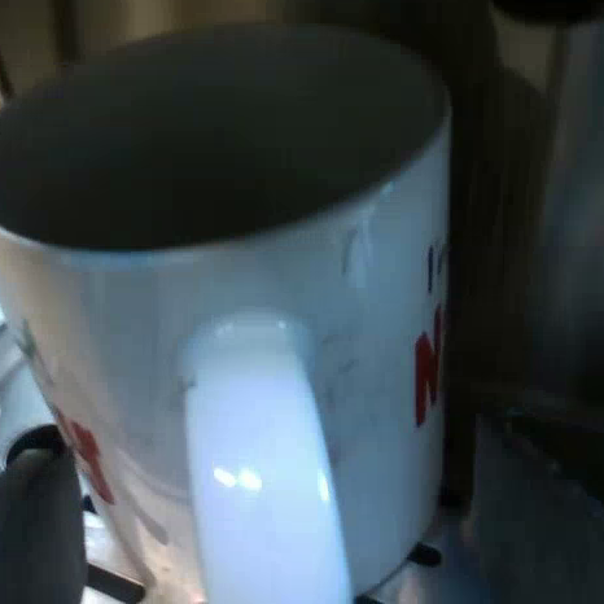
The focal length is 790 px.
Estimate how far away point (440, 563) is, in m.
0.168
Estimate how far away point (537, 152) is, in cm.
15.2
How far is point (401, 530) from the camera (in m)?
0.162
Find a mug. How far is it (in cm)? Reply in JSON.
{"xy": [208, 214], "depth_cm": 19.0}
